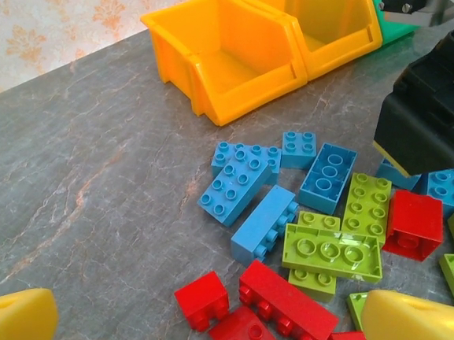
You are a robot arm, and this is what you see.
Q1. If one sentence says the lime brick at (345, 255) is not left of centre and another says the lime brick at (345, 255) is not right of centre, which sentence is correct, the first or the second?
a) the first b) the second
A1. a

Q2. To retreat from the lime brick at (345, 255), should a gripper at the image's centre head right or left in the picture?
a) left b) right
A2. a

